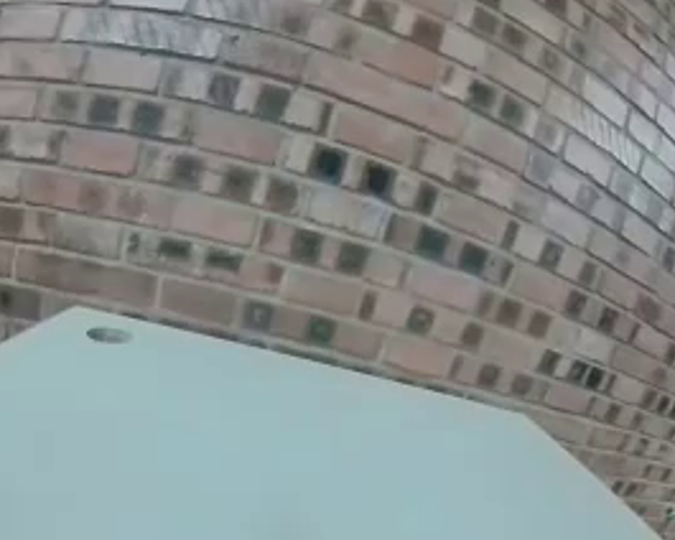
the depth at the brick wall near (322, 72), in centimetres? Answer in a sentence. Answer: The brick wall near (322, 72) lies at roughly 55.3 centimetres from the camera.
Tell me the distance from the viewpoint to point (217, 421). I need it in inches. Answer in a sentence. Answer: In camera coordinates, point (217, 421) has a depth of 12.6 inches.
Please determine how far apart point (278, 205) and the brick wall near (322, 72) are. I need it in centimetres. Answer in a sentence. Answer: The segment joining point (278, 205) and the brick wall near (322, 72) has a length of 19.9 centimetres.
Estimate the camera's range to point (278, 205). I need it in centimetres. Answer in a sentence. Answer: Point (278, 205) sits 56.2 centimetres from the camera.
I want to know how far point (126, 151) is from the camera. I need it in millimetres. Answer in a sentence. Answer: From the viewpoint of this photo, point (126, 151) is 518 millimetres away.
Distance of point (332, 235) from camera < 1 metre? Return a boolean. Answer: True
